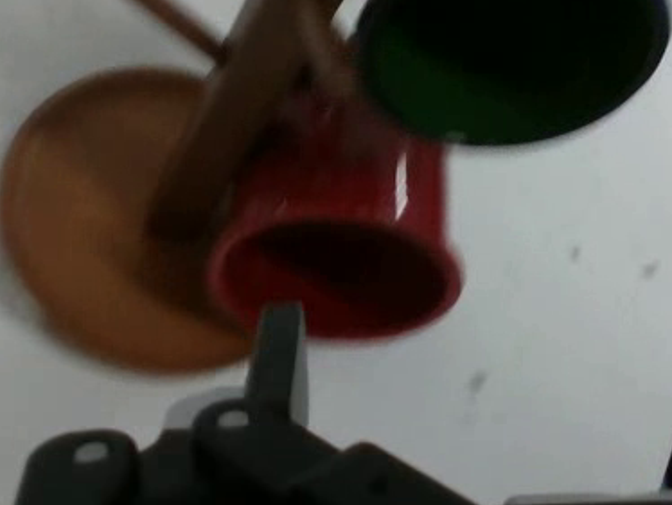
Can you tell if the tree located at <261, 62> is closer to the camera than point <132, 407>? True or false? true
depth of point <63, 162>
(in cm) 46.7 centimetres
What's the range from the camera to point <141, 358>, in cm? 45.4 centimetres
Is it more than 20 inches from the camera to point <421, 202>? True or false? false
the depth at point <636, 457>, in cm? 53.8 centimetres
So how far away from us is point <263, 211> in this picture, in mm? 383 millimetres
